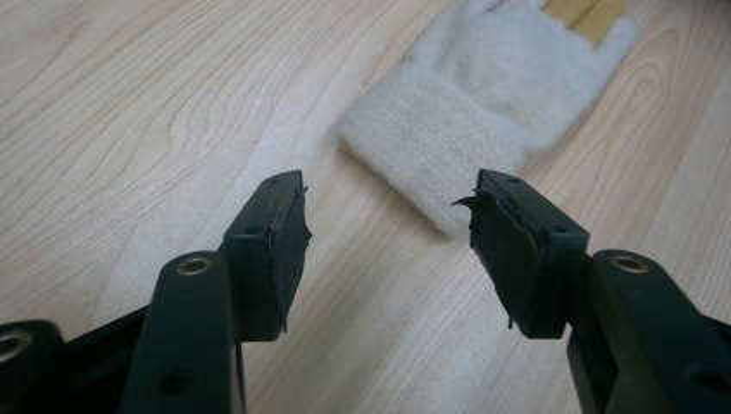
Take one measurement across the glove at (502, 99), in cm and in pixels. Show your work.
Physical size ≈ 8.5 cm
Edges: (429, 28), (550, 146)
Apparent size = √((550 - 429)² + (146 - 28)²) = 169 px
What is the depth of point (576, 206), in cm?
17.8
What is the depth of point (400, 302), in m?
0.151
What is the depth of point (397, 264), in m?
0.156
